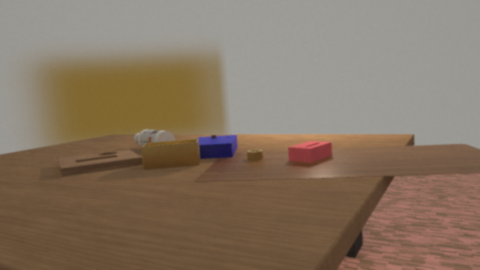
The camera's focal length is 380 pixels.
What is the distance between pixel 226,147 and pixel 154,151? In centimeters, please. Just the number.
16.2

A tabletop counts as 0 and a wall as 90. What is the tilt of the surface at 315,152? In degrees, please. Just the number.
90

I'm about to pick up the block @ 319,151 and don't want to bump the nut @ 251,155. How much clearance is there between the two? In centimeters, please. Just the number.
6.2

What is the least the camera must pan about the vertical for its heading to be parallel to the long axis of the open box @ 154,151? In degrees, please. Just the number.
86

